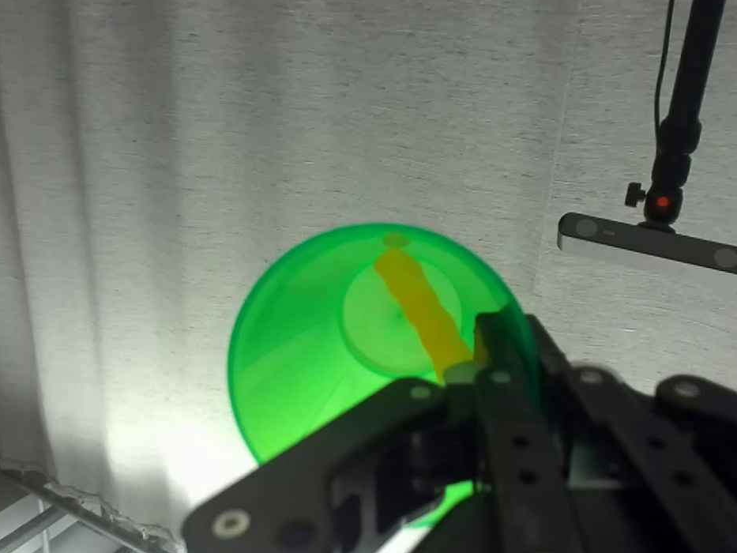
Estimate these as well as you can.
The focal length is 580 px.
1. If I'm looking through this camera, how far away is the fry @ x=419, y=303? I need it in inches. Tell me briefly.
Roughly 7.3 inches.
2. Range to the pale curtain @ x=113, y=148? I need it in inches. Tell me briefly.
Depth: 51.0 inches.
3. The pale curtain @ x=113, y=148 to the fry @ x=419, y=303, how far? I need it in inches. Tell me briefly.
Just about 50.4 inches.
4. What's the distance from my viewpoint to the pole @ x=689, y=110? I need it in inches. Answer in a sentence.
That's 19.1 inches.
5. How far is point x=114, y=254 from me, looking through this camera? I need it in inches. Tell me briefly.
Around 55.1 inches.
6. I want to know how far the green cup @ x=301, y=339 is from the camera. I need it in inches. Tell me briefly.
Depth: 7.6 inches.
